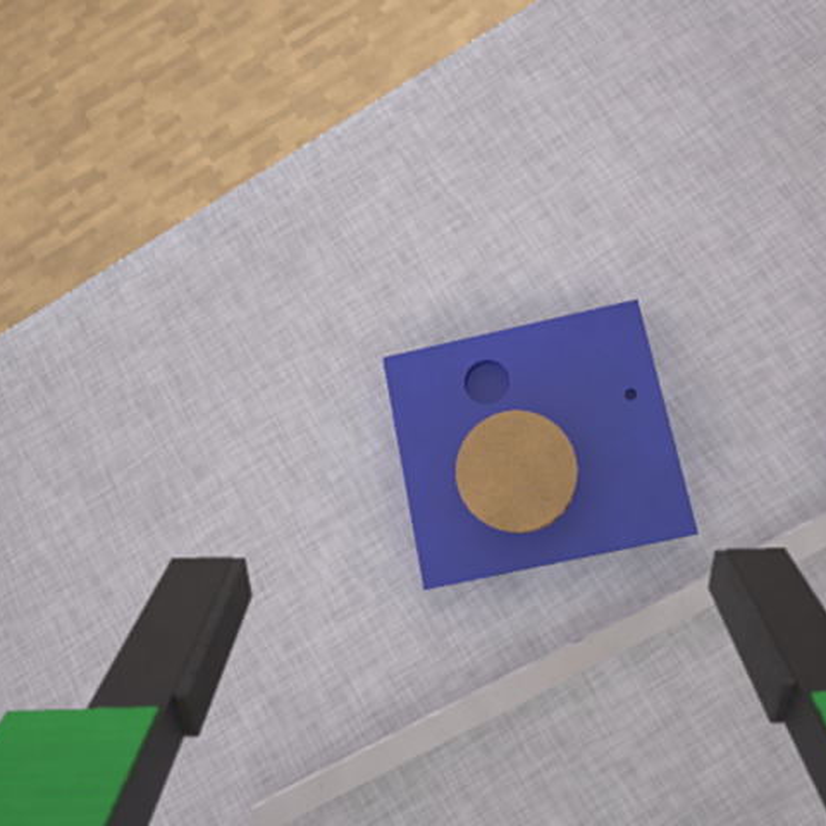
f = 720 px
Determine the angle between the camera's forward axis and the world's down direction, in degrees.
Around 16 degrees.
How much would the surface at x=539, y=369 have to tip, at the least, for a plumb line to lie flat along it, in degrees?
Around 90 degrees.
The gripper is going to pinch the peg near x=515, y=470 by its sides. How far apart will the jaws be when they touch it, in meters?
Around 0.04 m.
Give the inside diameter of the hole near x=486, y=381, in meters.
Around 0.02 m.
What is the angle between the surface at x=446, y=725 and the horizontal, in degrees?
Around 0 degrees.
